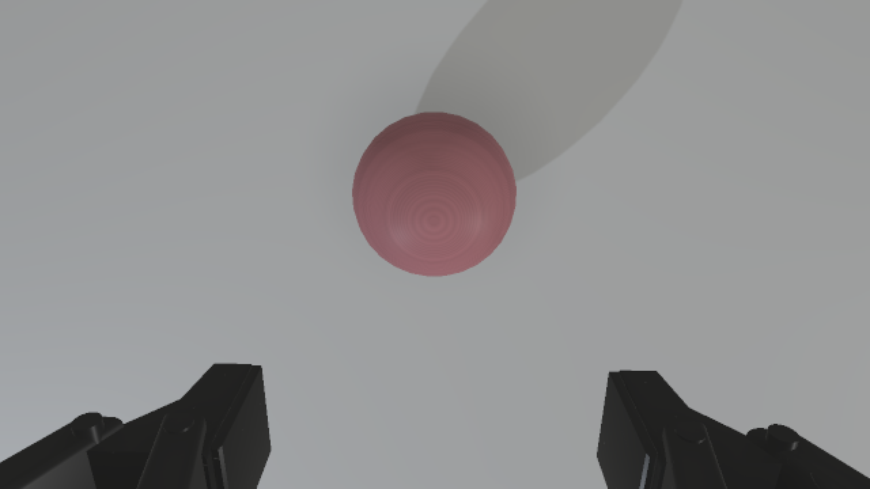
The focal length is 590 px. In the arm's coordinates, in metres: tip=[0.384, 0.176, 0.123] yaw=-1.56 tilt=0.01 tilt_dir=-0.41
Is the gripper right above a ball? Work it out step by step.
Ball: at (434, 193)
Where the gripper would land: (435, 225)
Gap right in the image ≈ -0.001 m
Gap up in the image ≈ 0.012 m
Image right, in the arm's axes = (cos(yaw), sin(yaw)) = (cos(-1.56), sin(-1.56)) = (0.011, -1.000)
Image up, in the arm's axes = (-sin(yaw), cos(yaw)) = (1.000, 0.011)
Move = gap right × image right + gap up × image up = -0.001 × (0.011, -1.000) + 0.012 × (1.000, 0.011) = (0.012, 0.001) m
Target = tip + move = (0.384, 0.176) + (0.012, 0.001) = (0.396, 0.177) m
Length of the move = √(0.012² + 0.001²) = 0.012 m
Lined up (within 0.02 m)? 0.012 < 0.02, so yes
